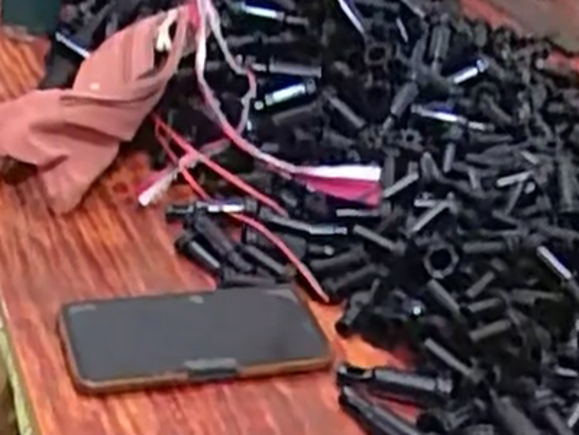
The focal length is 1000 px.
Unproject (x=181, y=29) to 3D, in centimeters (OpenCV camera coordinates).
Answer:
(-8.9, -15.5, 82.0)

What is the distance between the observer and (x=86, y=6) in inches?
41.62

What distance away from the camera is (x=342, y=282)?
693mm

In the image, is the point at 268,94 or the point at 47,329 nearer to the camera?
the point at 47,329

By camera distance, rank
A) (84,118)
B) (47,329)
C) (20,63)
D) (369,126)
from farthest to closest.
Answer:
(20,63), (369,126), (84,118), (47,329)

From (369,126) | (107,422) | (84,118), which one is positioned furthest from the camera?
(369,126)

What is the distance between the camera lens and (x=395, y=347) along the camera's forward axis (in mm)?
646

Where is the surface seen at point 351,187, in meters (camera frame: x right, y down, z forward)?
(0.044, -0.022, 0.744)

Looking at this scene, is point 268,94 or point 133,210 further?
point 268,94

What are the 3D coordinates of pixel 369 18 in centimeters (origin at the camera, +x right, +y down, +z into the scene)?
(7.6, -19.2, 98.1)

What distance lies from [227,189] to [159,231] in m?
0.07

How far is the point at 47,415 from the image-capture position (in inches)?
21.69

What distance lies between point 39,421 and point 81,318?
0.297 feet

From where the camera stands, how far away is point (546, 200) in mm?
711

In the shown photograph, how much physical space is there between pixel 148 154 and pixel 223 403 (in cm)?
28.5

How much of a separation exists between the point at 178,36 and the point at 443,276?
0.29 metres

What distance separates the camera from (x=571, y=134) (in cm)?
93.9

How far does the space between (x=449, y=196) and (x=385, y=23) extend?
0.30m

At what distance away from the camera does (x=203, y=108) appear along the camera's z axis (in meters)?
0.85

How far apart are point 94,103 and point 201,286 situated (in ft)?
0.52

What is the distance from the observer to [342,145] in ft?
2.66

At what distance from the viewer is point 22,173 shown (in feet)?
2.46

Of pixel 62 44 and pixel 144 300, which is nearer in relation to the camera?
pixel 144 300
